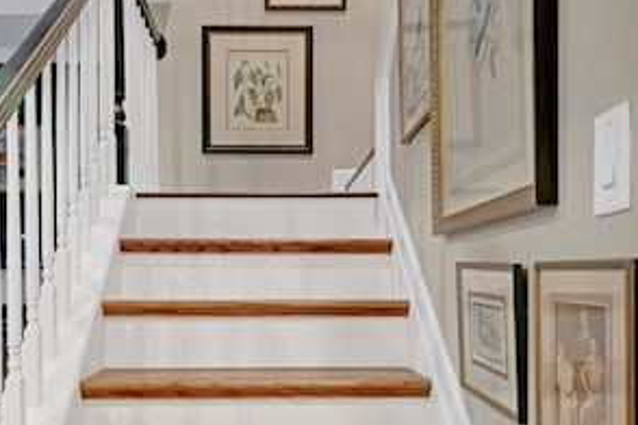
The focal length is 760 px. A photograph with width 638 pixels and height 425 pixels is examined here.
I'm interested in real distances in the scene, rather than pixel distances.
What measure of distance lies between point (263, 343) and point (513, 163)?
1.04m

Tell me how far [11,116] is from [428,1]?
1134mm

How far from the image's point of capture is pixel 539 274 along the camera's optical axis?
125 cm

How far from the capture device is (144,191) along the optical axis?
9.70ft

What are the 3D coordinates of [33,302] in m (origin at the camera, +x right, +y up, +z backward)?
(-0.62, -0.20, -1.61)

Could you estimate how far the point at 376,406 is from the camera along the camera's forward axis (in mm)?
1876

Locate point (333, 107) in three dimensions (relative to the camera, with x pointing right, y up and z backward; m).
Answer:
(0.07, 0.57, -4.25)

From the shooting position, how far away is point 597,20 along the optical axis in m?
1.10

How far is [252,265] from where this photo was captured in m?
2.41

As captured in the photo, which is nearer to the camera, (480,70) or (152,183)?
(480,70)

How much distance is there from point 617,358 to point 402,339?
4.05ft

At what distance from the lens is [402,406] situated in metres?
1.89

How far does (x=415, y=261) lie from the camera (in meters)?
2.24

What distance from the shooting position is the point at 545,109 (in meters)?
1.23

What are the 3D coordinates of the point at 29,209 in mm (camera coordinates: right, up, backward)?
(-621, 6, -1593)

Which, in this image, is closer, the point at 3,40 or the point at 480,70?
the point at 480,70

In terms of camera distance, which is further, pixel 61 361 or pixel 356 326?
pixel 356 326

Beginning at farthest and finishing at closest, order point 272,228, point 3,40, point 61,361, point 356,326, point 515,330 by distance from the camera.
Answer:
1. point 3,40
2. point 272,228
3. point 356,326
4. point 61,361
5. point 515,330

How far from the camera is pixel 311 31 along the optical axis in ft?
14.0

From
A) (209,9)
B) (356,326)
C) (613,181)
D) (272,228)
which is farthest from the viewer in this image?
(209,9)

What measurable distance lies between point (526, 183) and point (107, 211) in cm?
147

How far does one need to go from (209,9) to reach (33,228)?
9.15 feet

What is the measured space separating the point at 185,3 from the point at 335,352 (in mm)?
2610
